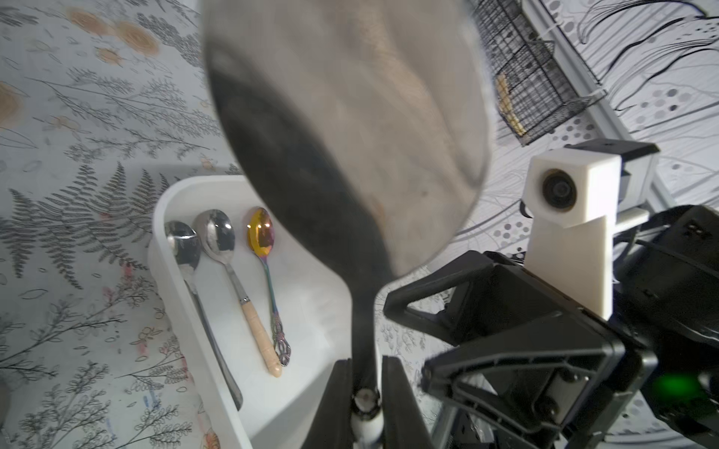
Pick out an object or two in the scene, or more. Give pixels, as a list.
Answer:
- spoon (349, 136)

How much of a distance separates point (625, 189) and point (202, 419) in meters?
0.311

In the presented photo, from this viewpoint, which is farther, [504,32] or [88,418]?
[504,32]

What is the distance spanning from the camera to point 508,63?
527 mm

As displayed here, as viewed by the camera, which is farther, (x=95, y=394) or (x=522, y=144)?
(x=522, y=144)

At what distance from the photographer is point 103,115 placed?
0.776 feet

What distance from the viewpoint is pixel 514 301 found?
0.507 ft

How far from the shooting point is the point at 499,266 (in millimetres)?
166

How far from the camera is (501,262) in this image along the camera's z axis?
0.180 meters

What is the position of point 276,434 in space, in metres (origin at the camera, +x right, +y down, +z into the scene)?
(-0.081, 0.181, 0.233)

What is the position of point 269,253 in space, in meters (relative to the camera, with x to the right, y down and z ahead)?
(-0.116, 0.031, 0.310)

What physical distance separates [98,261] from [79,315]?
3.8cm

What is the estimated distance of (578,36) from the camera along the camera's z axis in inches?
19.38

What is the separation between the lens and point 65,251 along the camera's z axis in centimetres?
18.3

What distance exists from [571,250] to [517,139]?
542 mm

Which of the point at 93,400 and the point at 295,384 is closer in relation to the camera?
the point at 93,400

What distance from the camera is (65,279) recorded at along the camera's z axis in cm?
17.7

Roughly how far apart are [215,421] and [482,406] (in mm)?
190
